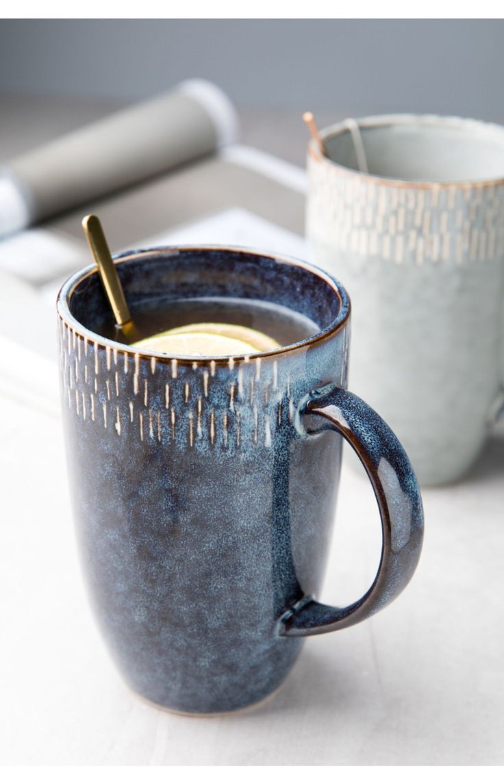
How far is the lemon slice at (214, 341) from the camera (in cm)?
55.2
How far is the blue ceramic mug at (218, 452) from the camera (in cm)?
53.0
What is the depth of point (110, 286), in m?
0.554
